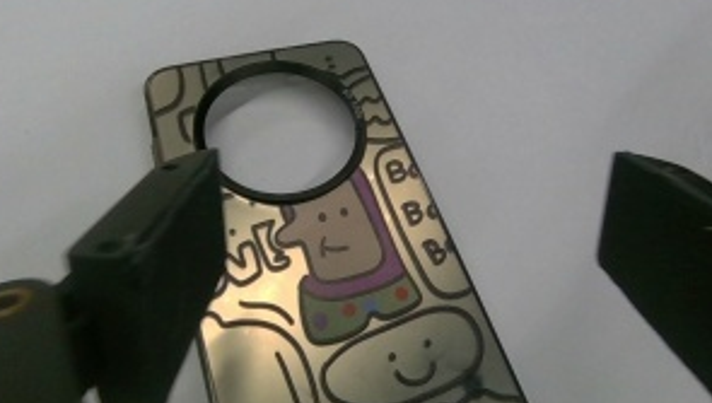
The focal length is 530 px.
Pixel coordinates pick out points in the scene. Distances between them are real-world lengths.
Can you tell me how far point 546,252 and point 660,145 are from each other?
0.07 meters

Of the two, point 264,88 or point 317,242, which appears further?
point 264,88

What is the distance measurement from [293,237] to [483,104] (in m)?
0.10

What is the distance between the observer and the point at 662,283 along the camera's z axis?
3.33 inches

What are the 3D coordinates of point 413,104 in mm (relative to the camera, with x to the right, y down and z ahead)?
(22, -37, 199)

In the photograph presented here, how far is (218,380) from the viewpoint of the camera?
0.442 ft

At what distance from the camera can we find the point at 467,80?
20.9 centimetres

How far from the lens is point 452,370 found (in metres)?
0.14

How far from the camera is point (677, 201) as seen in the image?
0.265ft

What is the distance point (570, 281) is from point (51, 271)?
0.525ft

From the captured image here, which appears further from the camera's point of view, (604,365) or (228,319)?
(604,365)

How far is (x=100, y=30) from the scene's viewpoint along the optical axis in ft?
0.64

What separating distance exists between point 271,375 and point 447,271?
0.191 ft

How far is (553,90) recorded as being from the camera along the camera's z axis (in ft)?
0.70

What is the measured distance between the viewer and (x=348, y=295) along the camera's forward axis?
0.15 m

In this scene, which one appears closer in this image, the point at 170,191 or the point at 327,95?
the point at 170,191

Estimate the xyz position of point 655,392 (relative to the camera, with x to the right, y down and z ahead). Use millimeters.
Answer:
(91, 58, 160)
